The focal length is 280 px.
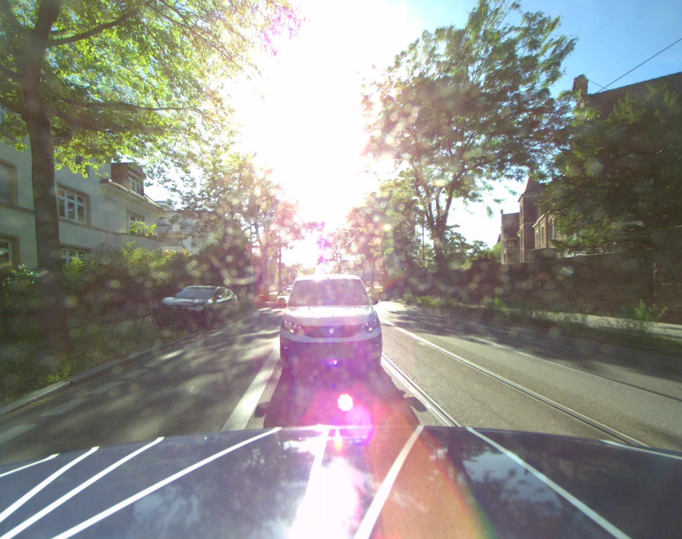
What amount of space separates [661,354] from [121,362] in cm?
1133

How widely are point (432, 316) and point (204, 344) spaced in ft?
33.7

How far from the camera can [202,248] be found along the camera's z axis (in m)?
32.6

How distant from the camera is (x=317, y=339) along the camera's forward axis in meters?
4.22

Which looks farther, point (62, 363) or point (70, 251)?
point (70, 251)

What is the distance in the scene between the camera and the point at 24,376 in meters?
4.36

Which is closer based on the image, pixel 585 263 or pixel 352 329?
pixel 352 329

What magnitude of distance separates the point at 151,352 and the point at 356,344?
566cm

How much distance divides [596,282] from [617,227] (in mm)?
10759

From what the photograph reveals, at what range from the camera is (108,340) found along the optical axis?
22.0ft

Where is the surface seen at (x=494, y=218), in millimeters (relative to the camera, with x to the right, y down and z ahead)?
(9290, -3047, 17667)

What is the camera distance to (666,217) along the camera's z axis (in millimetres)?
13604

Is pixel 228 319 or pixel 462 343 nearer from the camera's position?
pixel 462 343

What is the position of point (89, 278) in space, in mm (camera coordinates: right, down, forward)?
(-9608, 359, 10033)

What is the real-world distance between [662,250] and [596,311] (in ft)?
9.31

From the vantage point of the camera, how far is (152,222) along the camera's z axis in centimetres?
2232

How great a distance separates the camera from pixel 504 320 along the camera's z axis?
35.3 feet

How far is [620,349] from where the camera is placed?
645 centimetres

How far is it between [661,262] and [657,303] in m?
1.21

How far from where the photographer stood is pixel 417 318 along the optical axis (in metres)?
13.1

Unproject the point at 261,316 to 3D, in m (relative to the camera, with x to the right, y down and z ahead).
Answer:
(-4.44, 2.60, 14.96)

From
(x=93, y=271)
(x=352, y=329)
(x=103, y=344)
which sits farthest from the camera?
(x=93, y=271)

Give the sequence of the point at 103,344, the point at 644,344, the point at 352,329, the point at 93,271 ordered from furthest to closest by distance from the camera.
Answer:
the point at 93,271, the point at 644,344, the point at 103,344, the point at 352,329
